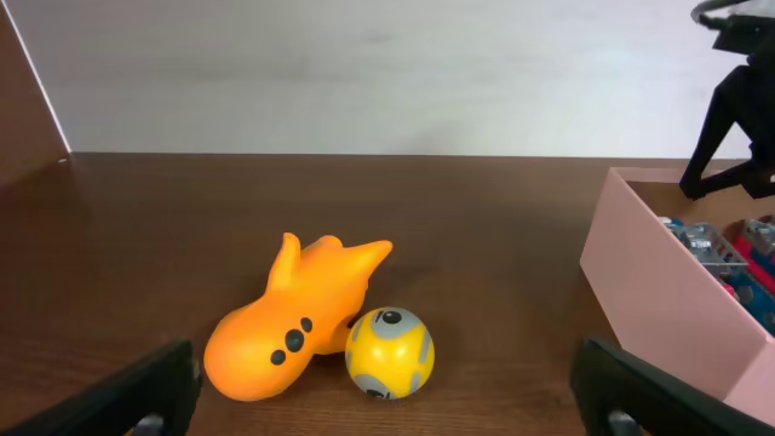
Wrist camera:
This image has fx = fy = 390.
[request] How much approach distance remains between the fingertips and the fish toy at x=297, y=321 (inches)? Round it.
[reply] 5 inches.
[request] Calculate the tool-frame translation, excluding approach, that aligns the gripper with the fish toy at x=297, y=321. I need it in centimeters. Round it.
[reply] Left 6 centimeters, down 10 centimeters.
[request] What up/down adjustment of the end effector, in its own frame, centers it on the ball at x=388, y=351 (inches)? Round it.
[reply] Down 4 inches.
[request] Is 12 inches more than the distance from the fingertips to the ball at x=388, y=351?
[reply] Yes.
